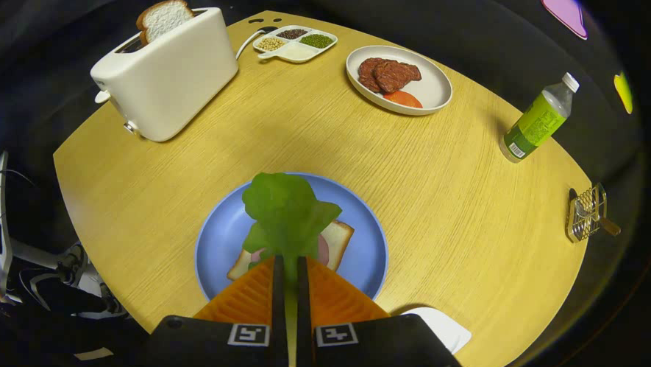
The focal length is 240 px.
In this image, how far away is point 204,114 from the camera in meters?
0.338

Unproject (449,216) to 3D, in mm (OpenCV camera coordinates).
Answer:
(163, 51, 284)

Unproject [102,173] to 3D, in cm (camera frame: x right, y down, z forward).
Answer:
(-36.6, -1.1, 27.3)

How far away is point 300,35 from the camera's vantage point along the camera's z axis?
0.447m

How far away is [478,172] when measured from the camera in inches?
12.45

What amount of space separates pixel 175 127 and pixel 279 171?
0.177 metres

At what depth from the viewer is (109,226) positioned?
0.777 feet

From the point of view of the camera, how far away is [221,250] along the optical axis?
0.224m

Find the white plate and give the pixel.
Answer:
[438, 86]

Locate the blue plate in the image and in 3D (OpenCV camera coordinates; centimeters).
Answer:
[218, 239], at (-10.9, 6.9, 22.6)

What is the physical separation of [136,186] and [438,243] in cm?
41.8

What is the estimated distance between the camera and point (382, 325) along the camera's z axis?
0.070 metres

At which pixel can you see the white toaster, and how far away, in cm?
(169, 77), 23.6 cm

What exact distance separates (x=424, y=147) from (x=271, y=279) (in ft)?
0.996

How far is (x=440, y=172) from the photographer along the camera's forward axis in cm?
31.3

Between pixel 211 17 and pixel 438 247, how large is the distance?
46.5 cm

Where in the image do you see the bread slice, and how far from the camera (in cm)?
[337, 239], 23.9 cm

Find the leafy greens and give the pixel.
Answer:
(288, 211)

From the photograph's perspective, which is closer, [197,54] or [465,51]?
[197,54]

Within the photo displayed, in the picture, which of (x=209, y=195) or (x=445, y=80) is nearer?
(x=209, y=195)

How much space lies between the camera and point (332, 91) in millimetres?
376

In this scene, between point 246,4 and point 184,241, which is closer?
point 184,241
